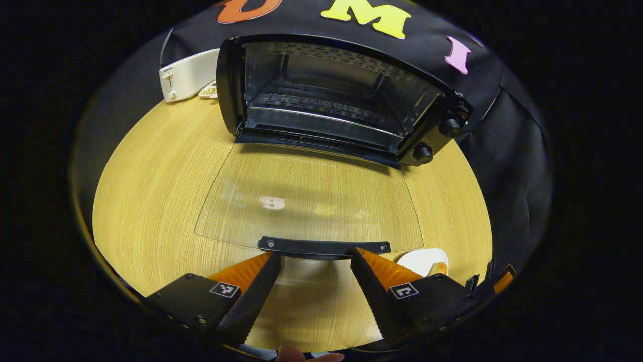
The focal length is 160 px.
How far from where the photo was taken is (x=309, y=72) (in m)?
0.28

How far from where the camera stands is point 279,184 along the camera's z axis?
0.659 feet

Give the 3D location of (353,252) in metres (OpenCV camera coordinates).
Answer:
(0.032, 0.072, 0.138)

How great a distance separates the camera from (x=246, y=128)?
20.0cm

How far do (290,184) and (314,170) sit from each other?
1.66 inches

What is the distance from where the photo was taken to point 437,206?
232mm

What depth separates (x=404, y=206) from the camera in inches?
8.59

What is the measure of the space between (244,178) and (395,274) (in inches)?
8.02

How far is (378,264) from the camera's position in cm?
10.9

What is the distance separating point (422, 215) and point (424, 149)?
0.383 ft

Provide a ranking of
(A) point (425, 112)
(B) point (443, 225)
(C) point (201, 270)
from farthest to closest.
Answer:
(B) point (443, 225) > (A) point (425, 112) > (C) point (201, 270)

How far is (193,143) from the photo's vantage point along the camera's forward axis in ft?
0.68

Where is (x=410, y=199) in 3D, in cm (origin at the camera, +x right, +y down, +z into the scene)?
(14.5, 2.5, 22.8)

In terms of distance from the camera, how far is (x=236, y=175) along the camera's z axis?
0.638 ft

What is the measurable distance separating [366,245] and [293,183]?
4.82 inches

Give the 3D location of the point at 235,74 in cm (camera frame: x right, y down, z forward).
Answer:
(-9.7, -14.5, 12.2)

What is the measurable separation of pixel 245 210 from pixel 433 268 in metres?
0.28

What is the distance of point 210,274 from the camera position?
122 millimetres

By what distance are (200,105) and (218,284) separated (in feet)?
1.37

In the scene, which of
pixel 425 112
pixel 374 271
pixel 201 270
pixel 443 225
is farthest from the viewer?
pixel 443 225

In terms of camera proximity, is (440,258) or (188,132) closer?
(440,258)

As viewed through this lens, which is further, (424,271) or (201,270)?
(424,271)

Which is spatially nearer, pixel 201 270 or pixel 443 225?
pixel 201 270
